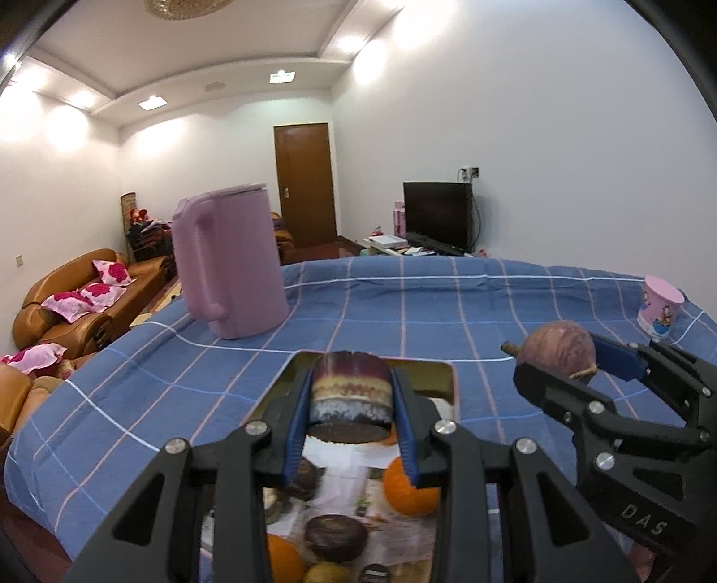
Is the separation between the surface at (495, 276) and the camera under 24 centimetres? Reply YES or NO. NO
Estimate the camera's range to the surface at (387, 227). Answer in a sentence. The image puts the surface at (387, 227) at a depth of 292.6 centimetres.
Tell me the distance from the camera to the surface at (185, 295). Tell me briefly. The depth of the surface at (185, 295) is 29.3 centimetres.
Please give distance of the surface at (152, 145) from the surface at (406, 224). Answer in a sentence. The distance from the surface at (152, 145) to the surface at (406, 224) is 407.5 centimetres.
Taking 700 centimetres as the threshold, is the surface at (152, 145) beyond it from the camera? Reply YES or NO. NO
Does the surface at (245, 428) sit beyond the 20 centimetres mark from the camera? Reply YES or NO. NO
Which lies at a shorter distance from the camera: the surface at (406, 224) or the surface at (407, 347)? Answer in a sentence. Between the surface at (406, 224) and the surface at (407, 347), the one more in the foreground is the surface at (407, 347).
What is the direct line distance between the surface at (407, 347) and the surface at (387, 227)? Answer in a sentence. The distance from the surface at (407, 347) to the surface at (387, 227) is 277.6 centimetres.
